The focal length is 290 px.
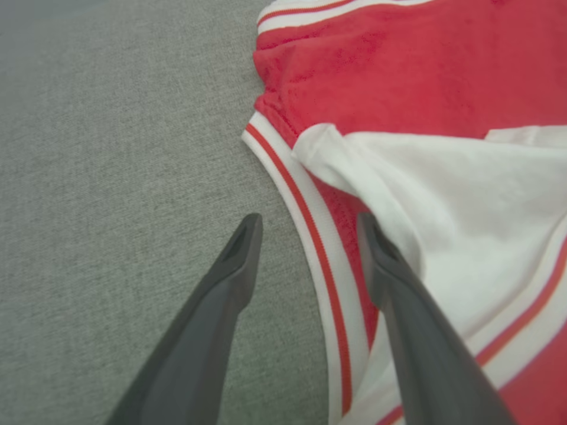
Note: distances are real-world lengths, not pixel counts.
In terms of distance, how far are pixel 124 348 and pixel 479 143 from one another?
0.520 feet

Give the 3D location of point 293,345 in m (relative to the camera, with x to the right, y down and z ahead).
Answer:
(0.004, 0.050, 0.110)

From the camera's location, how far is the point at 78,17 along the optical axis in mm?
208

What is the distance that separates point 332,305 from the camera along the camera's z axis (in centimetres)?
11.3

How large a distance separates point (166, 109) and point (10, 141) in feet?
0.300

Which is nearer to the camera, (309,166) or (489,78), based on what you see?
(309,166)

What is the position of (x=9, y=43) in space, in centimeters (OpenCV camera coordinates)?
(-20.0, -12.3, 20.5)

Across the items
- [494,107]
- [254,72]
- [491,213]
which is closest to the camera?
[491,213]

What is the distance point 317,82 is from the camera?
0.144m

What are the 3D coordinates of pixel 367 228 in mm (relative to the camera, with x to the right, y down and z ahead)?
(28, 5, 95)

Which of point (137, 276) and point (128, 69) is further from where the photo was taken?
point (128, 69)

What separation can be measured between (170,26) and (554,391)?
0.266 m

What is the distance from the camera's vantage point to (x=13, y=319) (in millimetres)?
125

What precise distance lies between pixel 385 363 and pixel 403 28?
167 millimetres

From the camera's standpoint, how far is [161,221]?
0.433ft

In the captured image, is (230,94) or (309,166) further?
(230,94)

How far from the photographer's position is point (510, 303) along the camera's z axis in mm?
103

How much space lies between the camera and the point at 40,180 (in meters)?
0.148

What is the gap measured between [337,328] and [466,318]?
0.155 ft

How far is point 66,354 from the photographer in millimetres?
118

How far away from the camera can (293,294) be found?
11.6 centimetres

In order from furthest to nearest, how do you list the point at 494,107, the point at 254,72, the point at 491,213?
the point at 254,72 > the point at 494,107 > the point at 491,213

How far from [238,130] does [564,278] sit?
152 mm
